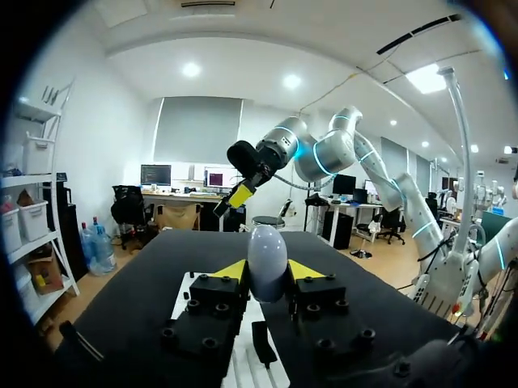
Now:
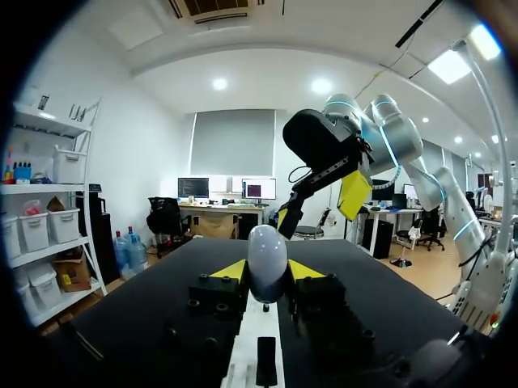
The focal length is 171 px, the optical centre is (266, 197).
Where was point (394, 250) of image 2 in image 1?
[354, 242]
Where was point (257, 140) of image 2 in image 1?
[222, 128]
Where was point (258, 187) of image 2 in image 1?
[220, 175]
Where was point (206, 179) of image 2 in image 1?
[169, 167]
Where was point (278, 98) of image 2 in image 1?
[247, 88]
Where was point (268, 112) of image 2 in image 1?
[235, 101]
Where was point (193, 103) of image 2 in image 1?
[161, 88]
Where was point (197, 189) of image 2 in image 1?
[160, 177]
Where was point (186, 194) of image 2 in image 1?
[149, 181]
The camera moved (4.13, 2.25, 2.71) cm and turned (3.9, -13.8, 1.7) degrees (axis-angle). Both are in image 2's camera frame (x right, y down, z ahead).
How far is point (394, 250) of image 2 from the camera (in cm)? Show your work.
In image 1: (354, 242)
Lens distortion: too large to triangulate
Depth by eye ≈ 213.1 cm
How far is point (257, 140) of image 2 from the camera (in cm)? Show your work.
In image 1: (222, 128)
Lens distortion: too large to triangulate
Depth by eye ≈ 294.8 cm
